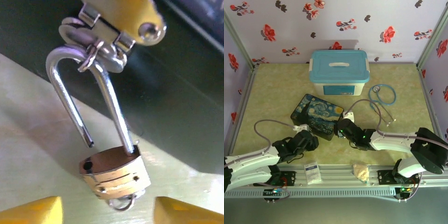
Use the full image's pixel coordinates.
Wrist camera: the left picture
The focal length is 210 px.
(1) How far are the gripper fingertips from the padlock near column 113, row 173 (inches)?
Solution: approx 0.6 inches
